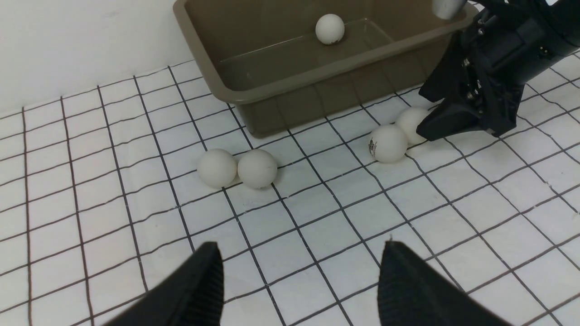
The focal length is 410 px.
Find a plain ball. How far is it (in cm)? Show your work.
Position in the image: (256, 165)
Endpoints: (239, 177), (275, 160)
Apparent span = sqrt((275 - 239)**2 + (177 - 160)**2) = 40 px
Actual span ~ 4.0 cm
Depth = focal length * actual span / apparent span = 410 * 4.0 / 40 = 41.0 cm
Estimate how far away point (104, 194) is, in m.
0.435
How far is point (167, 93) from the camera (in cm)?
54.2
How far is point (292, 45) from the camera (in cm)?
58.3
